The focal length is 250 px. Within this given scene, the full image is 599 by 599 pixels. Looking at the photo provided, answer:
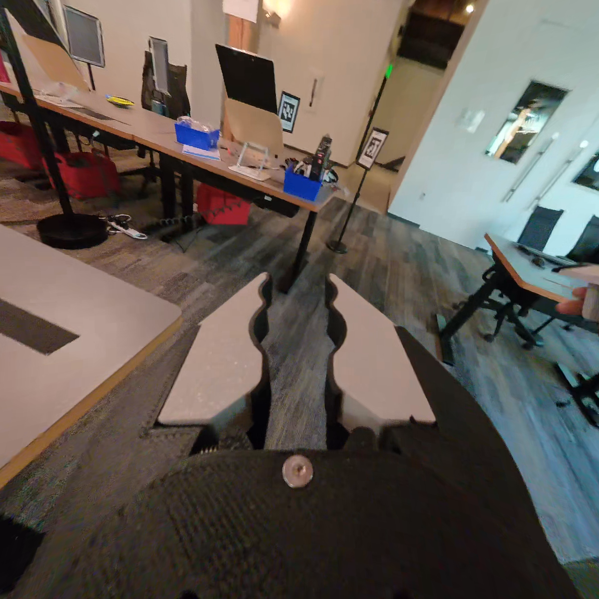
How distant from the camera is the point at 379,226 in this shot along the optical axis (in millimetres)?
3696

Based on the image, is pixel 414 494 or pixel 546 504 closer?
pixel 414 494

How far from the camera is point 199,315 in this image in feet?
5.06

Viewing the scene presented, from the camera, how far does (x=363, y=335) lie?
0.09 meters

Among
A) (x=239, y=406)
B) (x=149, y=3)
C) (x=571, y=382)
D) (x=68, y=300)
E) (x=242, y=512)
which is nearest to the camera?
(x=242, y=512)

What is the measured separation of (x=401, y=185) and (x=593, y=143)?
2.12 metres

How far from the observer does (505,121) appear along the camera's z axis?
3141 mm

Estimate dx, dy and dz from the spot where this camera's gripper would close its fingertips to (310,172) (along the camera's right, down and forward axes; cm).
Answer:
(6.3, -70.4, 127.1)

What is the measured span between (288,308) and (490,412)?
1430mm

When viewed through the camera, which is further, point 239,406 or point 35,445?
point 35,445

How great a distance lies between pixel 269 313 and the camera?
1715 millimetres

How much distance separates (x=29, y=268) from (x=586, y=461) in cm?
258.4

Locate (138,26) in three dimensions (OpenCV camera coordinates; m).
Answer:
(-2.417, -4.103, 3.784)

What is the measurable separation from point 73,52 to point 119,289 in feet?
9.82

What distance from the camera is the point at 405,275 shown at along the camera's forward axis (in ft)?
8.86

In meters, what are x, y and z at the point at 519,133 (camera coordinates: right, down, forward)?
(2.759, -2.085, 3.154)

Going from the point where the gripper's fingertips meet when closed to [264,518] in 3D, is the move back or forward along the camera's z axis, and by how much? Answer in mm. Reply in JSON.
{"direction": "back", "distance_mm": 109}

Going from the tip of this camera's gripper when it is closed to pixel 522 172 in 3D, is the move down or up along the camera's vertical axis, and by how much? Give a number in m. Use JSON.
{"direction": "up", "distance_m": 1.674}

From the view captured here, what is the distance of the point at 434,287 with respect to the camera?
2656 millimetres

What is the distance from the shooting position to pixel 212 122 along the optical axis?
4.86m

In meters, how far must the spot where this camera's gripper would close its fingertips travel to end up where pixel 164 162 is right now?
1.89

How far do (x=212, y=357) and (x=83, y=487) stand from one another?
3.9 centimetres

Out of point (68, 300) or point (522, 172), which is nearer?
point (68, 300)

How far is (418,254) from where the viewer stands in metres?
3.25

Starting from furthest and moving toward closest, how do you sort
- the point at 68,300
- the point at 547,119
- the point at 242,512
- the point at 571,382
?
1. the point at 547,119
2. the point at 571,382
3. the point at 68,300
4. the point at 242,512

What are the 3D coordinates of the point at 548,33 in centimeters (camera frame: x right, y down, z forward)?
(265.5, -283.5, 267.8)

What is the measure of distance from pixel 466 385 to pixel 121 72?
653.7cm
